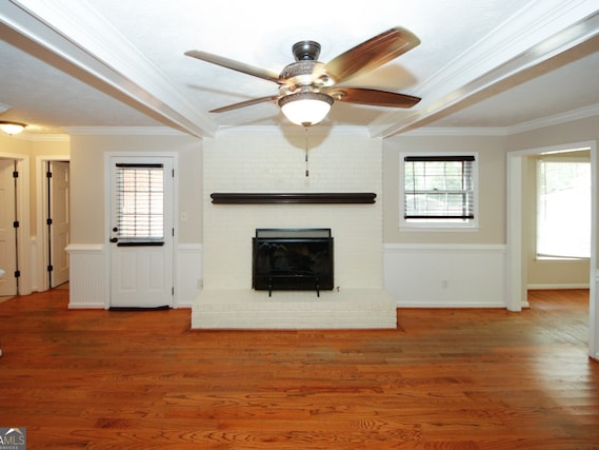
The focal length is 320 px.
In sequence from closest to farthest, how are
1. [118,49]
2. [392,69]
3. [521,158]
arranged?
1. [118,49]
2. [392,69]
3. [521,158]

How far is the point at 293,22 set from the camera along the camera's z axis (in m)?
1.67

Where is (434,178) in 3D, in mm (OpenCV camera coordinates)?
(1786, -614, 4326)

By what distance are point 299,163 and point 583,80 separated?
275 centimetres

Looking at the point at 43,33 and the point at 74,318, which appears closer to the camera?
the point at 43,33

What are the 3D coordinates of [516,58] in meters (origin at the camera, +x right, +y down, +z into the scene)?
(1.16, -0.89, 1.75)

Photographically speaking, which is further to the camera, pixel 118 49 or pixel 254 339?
pixel 254 339

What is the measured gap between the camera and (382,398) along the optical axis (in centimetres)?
236

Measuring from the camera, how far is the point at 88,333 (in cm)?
345

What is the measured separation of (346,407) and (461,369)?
1.16m

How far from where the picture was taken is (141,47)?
194 centimetres

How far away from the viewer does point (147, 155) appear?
4161 mm

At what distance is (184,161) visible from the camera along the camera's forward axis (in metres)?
4.20

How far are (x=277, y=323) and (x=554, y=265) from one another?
180 inches

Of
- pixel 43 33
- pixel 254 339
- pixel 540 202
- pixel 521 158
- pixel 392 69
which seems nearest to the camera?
pixel 43 33

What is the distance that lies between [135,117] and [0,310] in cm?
304

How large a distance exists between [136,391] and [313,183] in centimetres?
287

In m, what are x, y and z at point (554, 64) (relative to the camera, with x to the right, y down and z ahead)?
(1.67, -1.05, 2.15)

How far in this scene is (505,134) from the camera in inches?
165

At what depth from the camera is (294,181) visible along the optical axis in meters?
4.18

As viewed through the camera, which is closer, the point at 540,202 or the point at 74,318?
the point at 74,318

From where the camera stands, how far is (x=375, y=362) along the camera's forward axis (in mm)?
2883

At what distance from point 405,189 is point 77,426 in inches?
159
